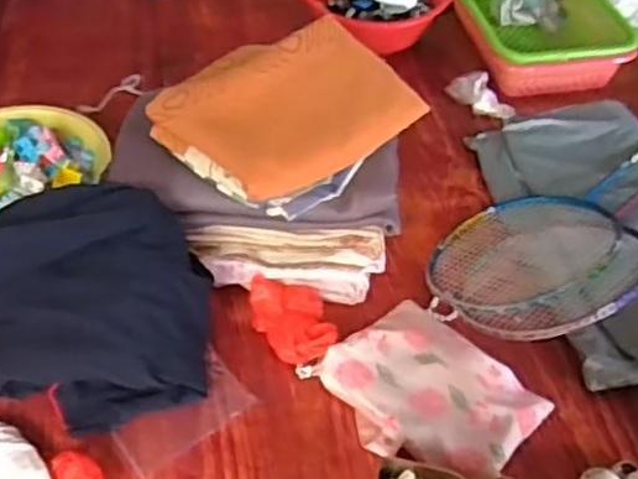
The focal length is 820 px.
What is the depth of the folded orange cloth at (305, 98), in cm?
94.4
